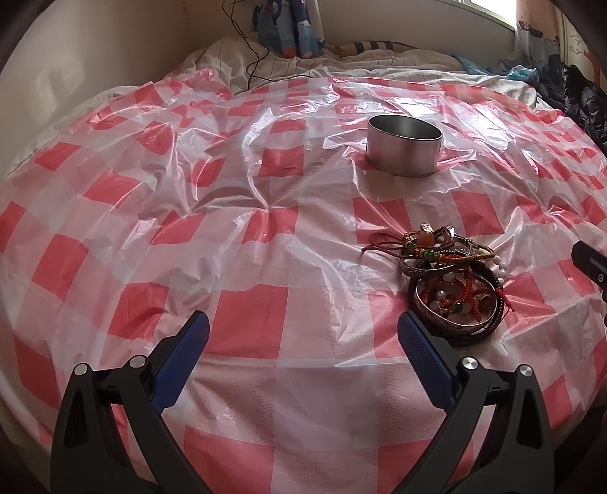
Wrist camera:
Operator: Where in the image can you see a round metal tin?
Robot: (404, 146)
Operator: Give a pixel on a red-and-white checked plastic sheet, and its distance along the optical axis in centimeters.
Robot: (242, 331), 14.6 centimetres
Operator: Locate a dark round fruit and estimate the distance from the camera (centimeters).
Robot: Not found
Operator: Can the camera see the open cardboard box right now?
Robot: No
